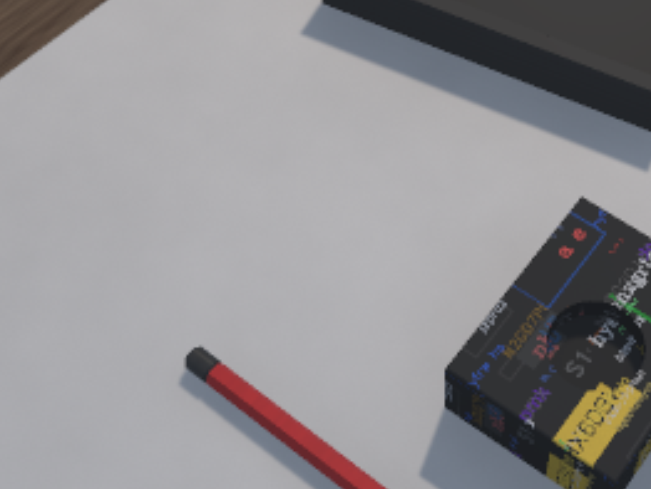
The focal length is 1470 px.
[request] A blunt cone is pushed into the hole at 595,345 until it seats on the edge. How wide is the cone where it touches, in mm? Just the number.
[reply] 27
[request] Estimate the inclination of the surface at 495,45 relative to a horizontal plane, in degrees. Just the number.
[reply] 89
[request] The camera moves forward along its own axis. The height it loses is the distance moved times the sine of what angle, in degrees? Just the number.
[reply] 60
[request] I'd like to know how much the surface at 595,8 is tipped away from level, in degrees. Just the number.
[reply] 0
